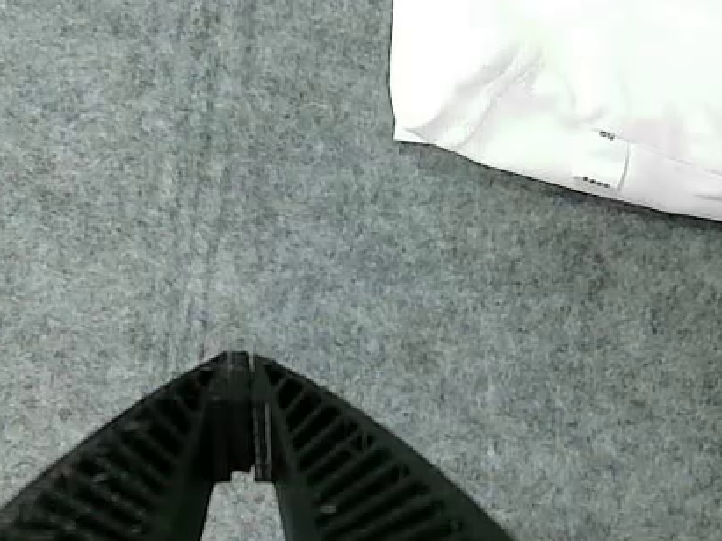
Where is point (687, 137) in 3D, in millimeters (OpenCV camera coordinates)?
(97, -40, 250)

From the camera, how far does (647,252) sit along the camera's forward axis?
9.96 inches

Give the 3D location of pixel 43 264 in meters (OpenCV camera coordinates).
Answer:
(-0.103, -0.002, 0.252)

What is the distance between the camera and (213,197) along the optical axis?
0.825 feet

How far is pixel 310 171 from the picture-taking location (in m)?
0.25

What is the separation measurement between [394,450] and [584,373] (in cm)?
16.0

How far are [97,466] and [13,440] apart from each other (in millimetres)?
175

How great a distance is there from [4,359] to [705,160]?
22.7 centimetres

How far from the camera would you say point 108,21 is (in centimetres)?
24.9

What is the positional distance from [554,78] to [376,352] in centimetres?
9.9

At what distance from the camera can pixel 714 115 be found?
250mm

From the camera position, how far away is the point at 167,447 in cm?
11.1

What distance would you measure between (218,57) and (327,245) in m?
0.07

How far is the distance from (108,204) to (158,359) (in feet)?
0.17

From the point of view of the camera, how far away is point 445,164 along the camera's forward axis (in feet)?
0.83

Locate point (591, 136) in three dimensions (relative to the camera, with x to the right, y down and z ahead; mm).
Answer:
(68, -40, 245)

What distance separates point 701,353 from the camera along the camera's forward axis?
0.831 ft

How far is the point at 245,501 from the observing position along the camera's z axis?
25.5 centimetres
